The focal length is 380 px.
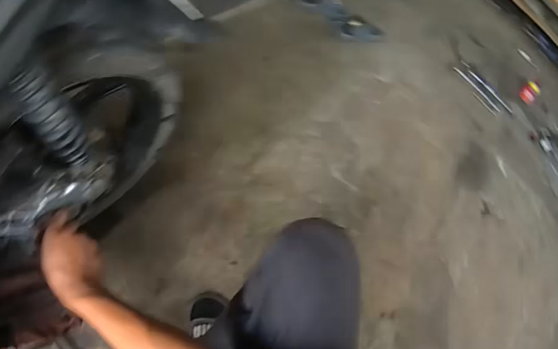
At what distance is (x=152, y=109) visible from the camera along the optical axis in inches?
26.30

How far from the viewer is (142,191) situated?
0.869 metres

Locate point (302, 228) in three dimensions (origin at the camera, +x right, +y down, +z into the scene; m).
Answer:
(0.028, 0.061, 0.434)

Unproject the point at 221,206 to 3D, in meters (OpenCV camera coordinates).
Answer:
(-0.139, 0.078, 0.909)

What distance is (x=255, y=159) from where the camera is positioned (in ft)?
3.259

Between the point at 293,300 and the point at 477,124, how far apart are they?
1.384 meters

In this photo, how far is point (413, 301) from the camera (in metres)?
0.909

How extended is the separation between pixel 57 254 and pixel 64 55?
0.874 ft

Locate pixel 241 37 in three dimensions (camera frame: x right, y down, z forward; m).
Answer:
(-0.101, -0.428, 1.128)

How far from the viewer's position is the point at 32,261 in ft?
1.568

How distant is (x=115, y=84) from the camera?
0.598m

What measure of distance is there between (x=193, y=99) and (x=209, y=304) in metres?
0.548

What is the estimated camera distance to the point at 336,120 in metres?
1.166

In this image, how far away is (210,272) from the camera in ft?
2.750

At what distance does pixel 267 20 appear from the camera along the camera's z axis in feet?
4.026
